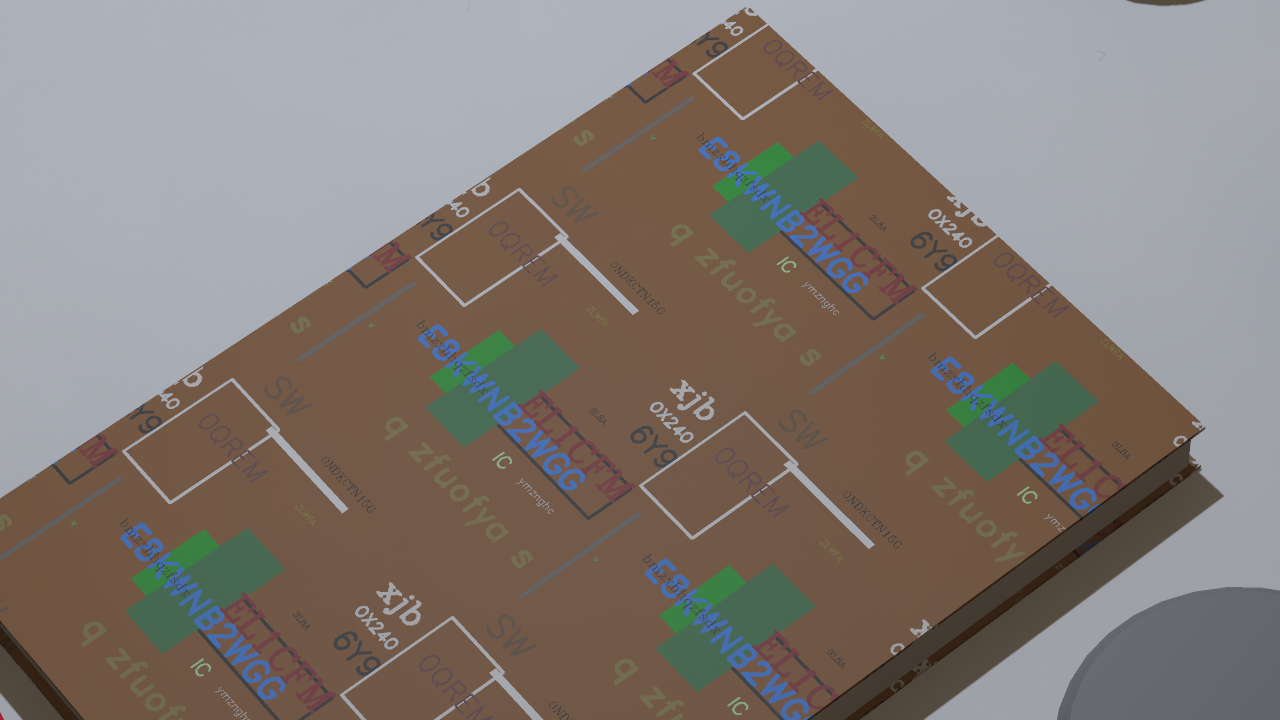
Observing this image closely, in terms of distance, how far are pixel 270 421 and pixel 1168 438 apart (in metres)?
0.174

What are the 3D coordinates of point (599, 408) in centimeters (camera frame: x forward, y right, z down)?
(81.6, -0.8, 0.9)

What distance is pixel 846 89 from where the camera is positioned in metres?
0.877

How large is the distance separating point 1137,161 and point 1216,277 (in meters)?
0.033

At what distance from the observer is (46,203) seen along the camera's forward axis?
86.9cm

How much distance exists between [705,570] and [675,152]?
10.0 cm

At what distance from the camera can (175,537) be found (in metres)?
0.804

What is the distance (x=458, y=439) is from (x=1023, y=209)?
13.0 cm

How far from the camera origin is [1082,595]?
804 millimetres

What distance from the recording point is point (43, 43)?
894 mm

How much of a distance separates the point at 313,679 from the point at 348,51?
16.3cm

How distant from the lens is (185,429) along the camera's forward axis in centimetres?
81.8

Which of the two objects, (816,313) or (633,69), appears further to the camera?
(633,69)

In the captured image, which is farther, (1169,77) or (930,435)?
(1169,77)

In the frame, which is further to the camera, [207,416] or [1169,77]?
[1169,77]

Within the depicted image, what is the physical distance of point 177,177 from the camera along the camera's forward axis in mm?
872

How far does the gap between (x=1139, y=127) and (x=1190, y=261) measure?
1.39 inches

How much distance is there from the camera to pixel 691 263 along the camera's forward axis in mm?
835

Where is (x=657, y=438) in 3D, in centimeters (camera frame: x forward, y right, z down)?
(81.2, 0.3, 1.5)

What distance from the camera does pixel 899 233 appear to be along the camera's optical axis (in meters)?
0.837

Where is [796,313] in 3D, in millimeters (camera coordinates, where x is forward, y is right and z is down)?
(827, 31, -9)
